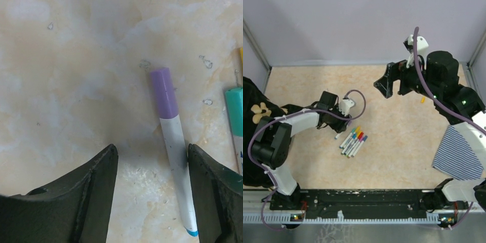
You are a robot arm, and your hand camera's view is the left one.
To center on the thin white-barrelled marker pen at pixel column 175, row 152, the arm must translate right.
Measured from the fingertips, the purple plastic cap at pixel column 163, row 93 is 4cm away.
